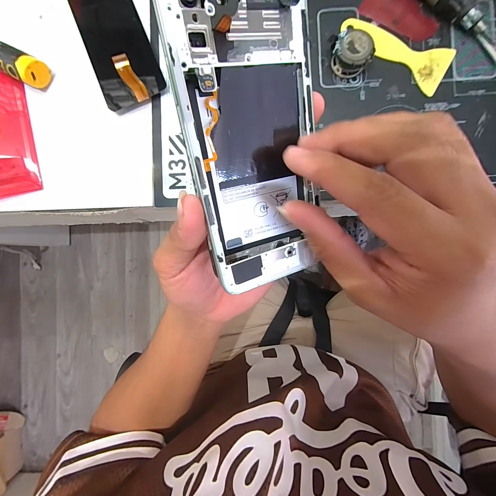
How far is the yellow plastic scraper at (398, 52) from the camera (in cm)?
27.5
